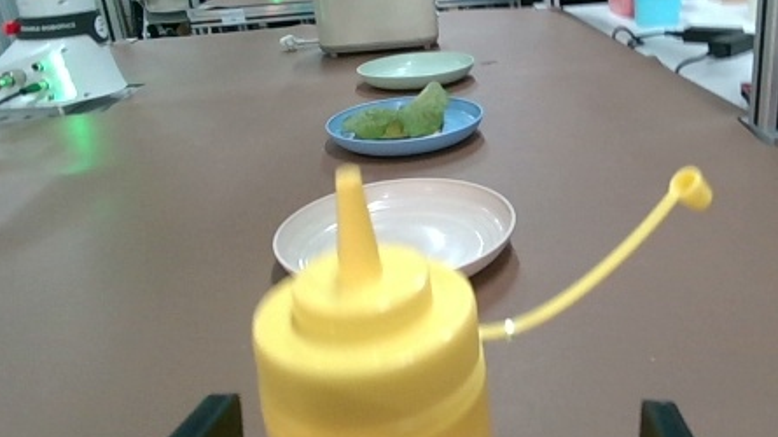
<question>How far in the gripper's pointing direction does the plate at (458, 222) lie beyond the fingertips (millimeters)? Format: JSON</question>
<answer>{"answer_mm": 432}</answer>
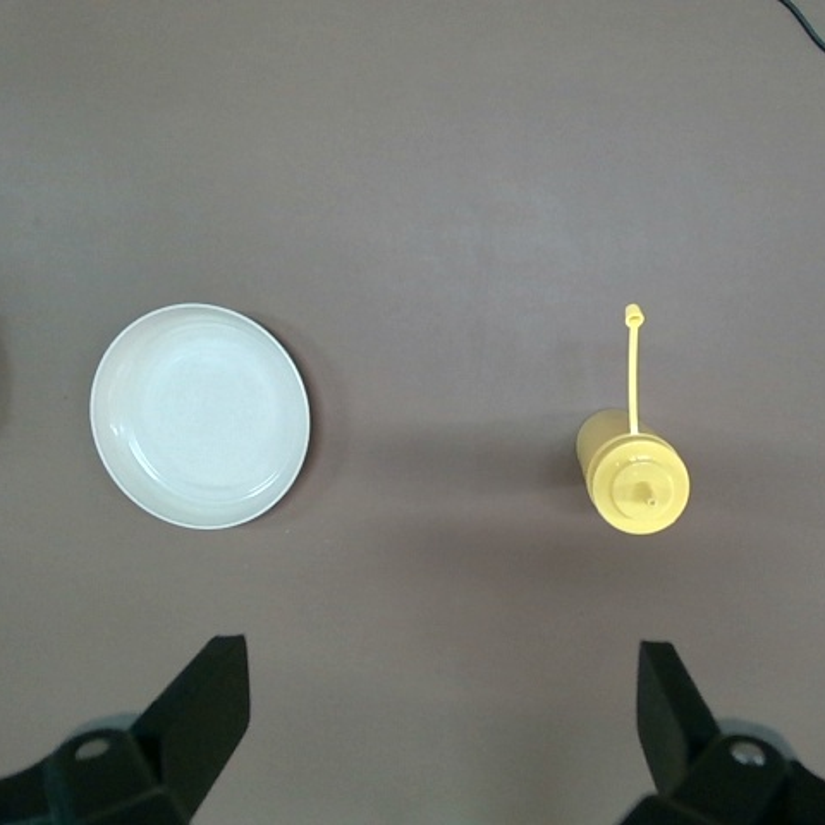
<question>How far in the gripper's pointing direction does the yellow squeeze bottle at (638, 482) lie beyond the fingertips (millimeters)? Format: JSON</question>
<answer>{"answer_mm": 246}</answer>
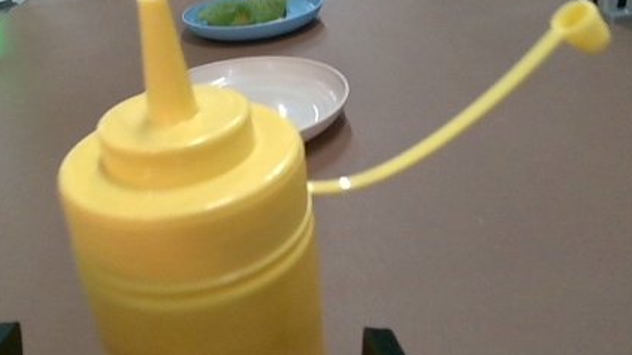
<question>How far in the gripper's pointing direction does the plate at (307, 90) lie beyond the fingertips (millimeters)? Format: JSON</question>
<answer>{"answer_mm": 404}</answer>
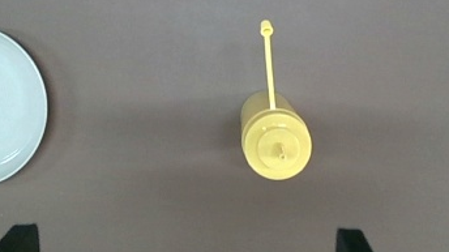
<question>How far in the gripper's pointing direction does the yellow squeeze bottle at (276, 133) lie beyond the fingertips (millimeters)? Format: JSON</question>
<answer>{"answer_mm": 281}</answer>
